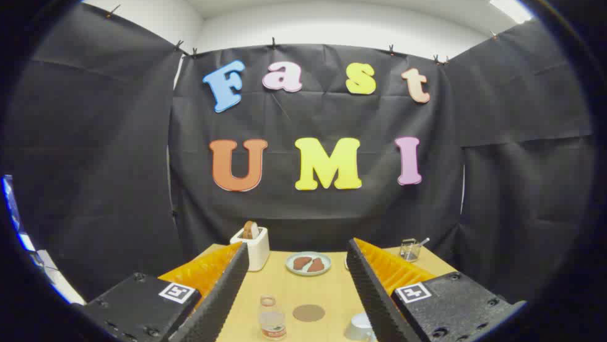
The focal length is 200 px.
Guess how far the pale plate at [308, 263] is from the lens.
~78.9 centimetres
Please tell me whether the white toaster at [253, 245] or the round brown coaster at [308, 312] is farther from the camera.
the white toaster
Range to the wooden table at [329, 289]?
~59.6 centimetres
